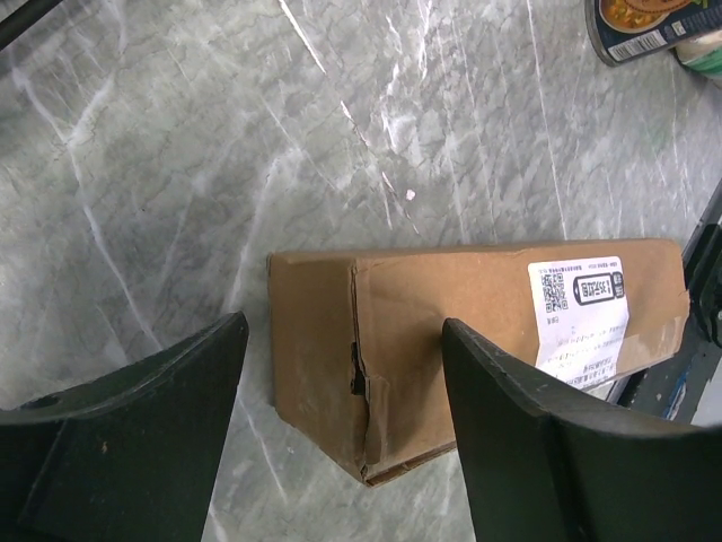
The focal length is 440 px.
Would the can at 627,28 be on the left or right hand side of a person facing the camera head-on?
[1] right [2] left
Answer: 2
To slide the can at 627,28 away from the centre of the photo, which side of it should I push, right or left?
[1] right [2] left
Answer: 2
